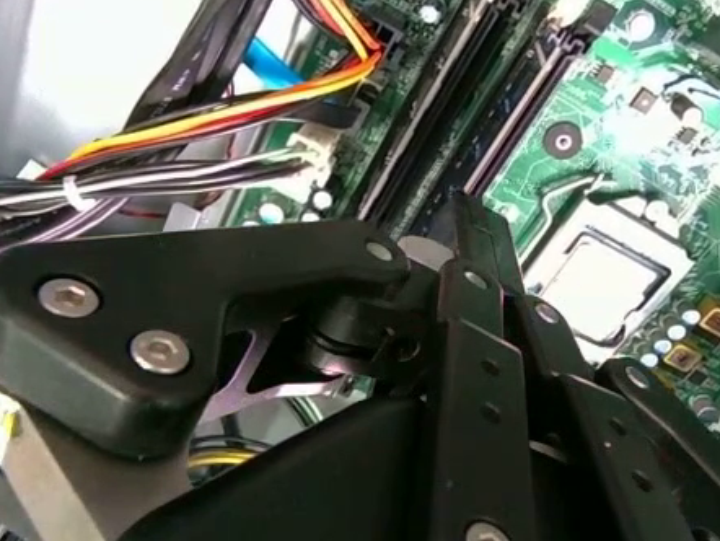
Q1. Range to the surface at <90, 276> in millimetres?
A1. Roughly 80 millimetres.

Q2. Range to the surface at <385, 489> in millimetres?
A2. Roughly 73 millimetres.

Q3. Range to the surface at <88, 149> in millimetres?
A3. Roughly 163 millimetres.

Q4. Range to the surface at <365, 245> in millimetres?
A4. Roughly 116 millimetres.

